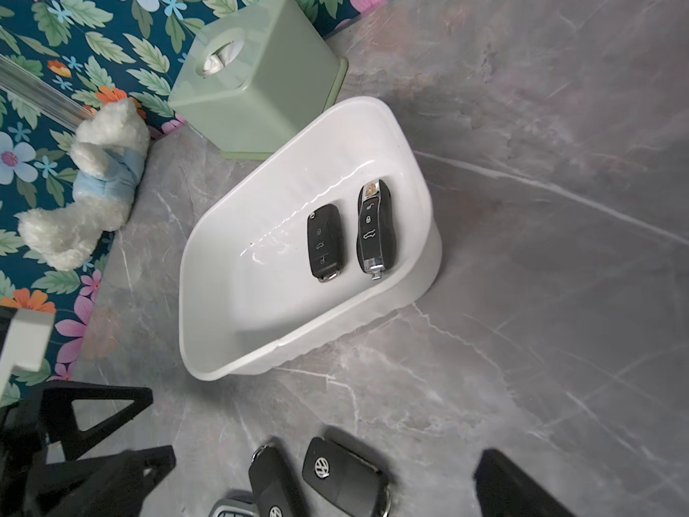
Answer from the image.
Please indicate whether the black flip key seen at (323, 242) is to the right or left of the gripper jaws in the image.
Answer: right
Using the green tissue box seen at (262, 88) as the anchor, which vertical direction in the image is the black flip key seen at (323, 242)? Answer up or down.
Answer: down
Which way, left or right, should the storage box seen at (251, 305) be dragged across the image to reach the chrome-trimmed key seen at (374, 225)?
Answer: right
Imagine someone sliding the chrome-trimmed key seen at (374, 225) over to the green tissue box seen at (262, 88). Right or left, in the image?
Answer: left
